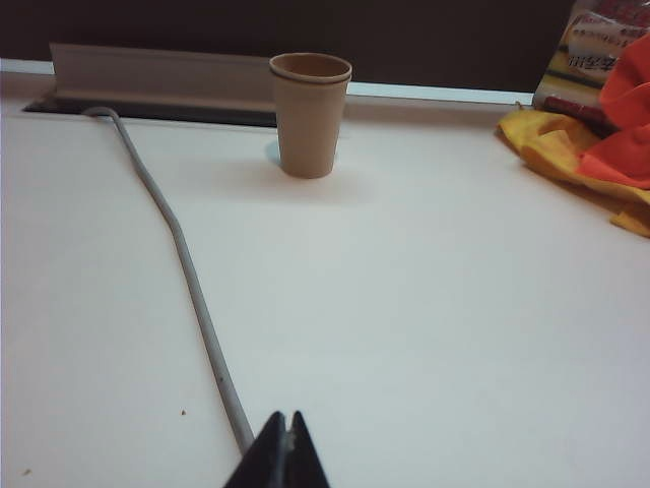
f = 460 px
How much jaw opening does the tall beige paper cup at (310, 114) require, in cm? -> 6.1 cm
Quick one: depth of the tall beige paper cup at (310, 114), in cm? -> 41.4 cm
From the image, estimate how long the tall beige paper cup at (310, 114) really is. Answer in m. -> 0.118 m
